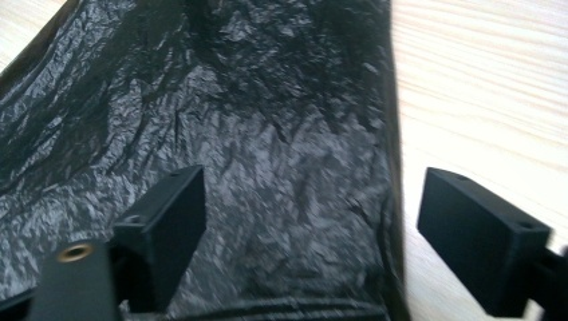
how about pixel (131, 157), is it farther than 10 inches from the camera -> No
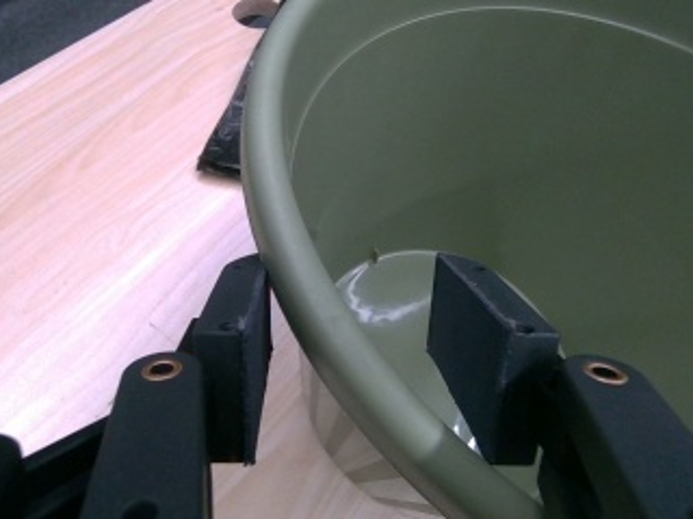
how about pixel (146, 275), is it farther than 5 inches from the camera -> Yes
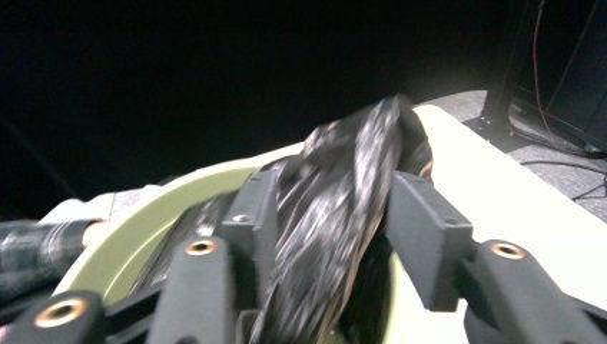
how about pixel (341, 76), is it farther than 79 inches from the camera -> No
